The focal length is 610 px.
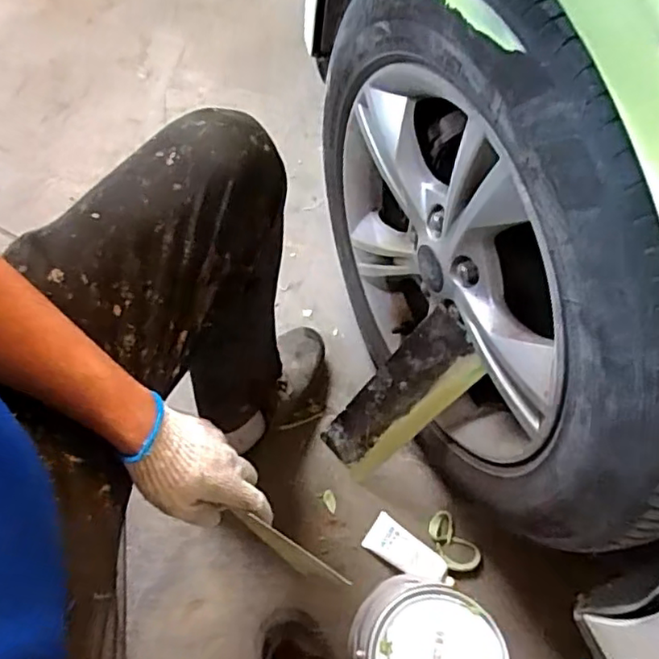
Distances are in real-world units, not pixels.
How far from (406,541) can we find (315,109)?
817 mm

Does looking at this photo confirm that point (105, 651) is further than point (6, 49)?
No

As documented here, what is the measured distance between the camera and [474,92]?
1.606 feet

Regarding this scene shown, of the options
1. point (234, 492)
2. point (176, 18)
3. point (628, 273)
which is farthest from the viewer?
point (176, 18)

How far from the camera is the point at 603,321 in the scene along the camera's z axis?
1.428 ft

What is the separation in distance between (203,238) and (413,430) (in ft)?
1.38

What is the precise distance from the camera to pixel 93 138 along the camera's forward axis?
1099 mm

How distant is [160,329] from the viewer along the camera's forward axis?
20.41 inches

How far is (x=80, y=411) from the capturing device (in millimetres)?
462

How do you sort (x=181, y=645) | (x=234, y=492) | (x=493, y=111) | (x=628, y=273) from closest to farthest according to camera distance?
(x=628, y=273)
(x=493, y=111)
(x=234, y=492)
(x=181, y=645)

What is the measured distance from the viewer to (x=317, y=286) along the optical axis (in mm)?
1020

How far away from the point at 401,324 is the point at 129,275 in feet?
1.52

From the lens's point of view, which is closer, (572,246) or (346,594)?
(572,246)

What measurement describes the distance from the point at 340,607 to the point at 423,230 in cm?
50.0

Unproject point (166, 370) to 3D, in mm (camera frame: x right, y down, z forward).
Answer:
(-146, 36, 532)

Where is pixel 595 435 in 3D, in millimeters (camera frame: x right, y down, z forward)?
(201, 80, 484)

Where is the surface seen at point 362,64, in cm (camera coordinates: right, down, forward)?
(3.5, -29.4, 66.8)

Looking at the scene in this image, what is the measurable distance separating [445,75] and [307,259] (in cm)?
54.0

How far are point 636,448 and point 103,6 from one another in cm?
129.1

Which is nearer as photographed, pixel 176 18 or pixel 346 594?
pixel 346 594

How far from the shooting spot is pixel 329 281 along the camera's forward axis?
1028 millimetres

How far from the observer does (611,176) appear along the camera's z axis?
401mm

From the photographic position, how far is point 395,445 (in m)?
0.84
